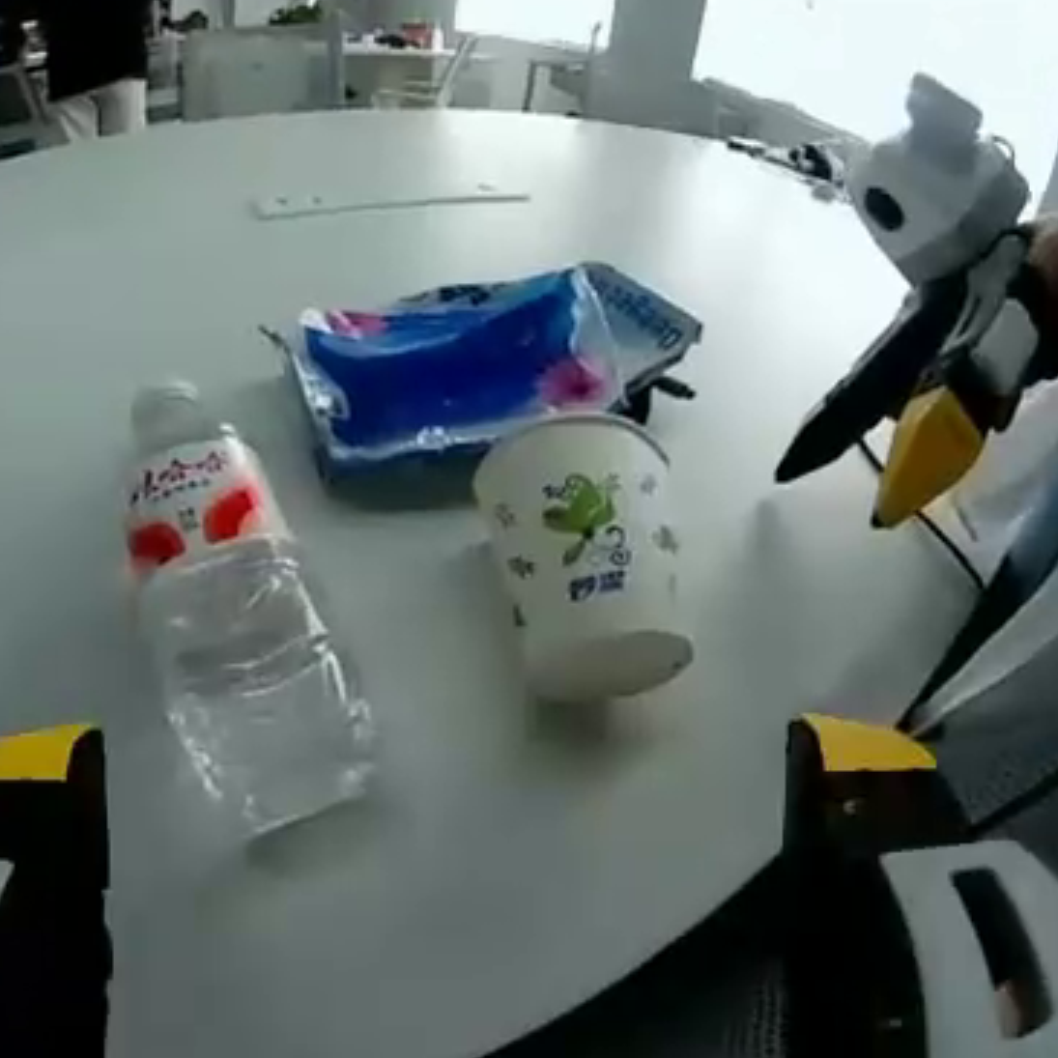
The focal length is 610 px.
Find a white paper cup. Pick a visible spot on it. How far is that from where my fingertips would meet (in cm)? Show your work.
Where the fingertips would meet: at (435, 699), depth ≈ 12.4 cm
White paper cup: at (572, 485), depth ≈ 19.0 cm
Forward = object depth − fingertip depth = 19.0 − 12.4 = 6.6 cm
Right of the fingertips ≈ 4.2 cm
Down from the fingertips ≈ -4.3 cm
Straight-line distance = √(forward² + right² + down²) = √(6.6² + 4.2² + (-4.3)²) = 8.9 cm
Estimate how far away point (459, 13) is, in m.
3.769
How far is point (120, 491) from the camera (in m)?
0.245
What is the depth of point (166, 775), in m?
0.158
